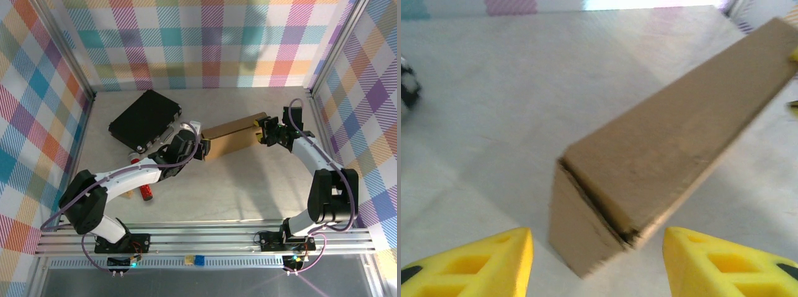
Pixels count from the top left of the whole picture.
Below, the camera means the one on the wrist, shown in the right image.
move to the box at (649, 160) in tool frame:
right: 0.024 m, up: 0.017 m, forward: 0.033 m
